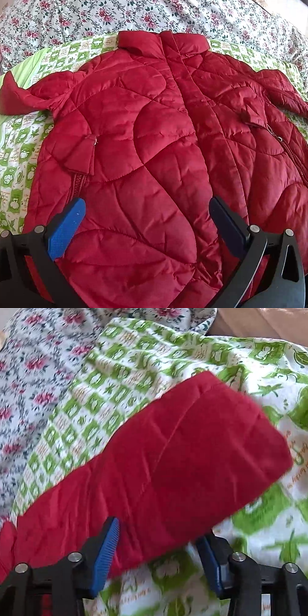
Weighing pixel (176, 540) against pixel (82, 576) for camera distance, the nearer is pixel (82, 576).
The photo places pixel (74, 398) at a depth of 13.5 in.
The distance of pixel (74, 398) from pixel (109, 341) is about 5.4 in.
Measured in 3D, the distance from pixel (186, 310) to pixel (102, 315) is 7.3 in.
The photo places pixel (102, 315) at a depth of 12.6 in.
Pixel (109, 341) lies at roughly 12.4 in from the camera.
